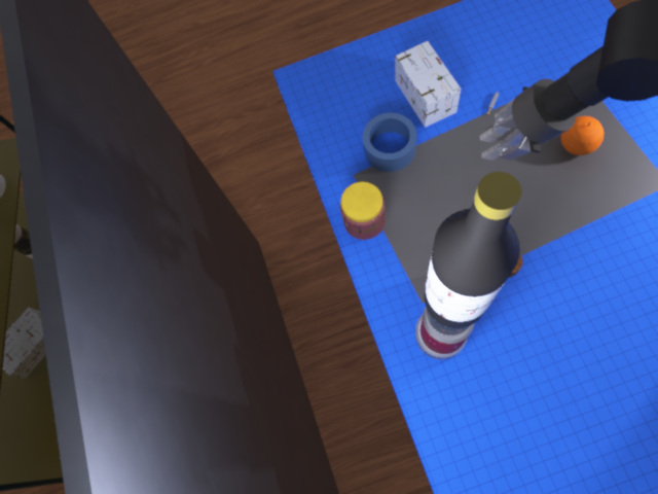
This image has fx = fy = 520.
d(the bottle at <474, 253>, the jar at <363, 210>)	47 cm.
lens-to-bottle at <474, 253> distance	43 cm.
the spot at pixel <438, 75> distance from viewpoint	99 cm.
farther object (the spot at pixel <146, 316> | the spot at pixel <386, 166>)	The spot at pixel <386, 166>.
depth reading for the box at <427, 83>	98 cm.
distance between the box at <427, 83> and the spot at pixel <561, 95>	37 cm.
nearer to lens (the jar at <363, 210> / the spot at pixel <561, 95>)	The spot at pixel <561, 95>.
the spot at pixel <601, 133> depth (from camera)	93 cm.
